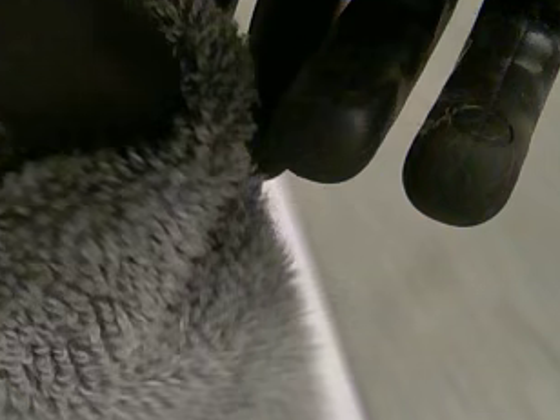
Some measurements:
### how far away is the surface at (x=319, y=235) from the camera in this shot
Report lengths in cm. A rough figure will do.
It's about 69 cm away.

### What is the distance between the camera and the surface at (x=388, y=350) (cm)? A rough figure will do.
Its depth is about 64 cm.

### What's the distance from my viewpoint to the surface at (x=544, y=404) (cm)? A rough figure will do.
Looks like 58 cm.

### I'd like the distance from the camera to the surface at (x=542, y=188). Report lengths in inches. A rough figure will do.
Close to 24 in.

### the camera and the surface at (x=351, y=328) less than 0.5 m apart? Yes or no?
No.

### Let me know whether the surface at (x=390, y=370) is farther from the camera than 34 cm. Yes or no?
Yes.

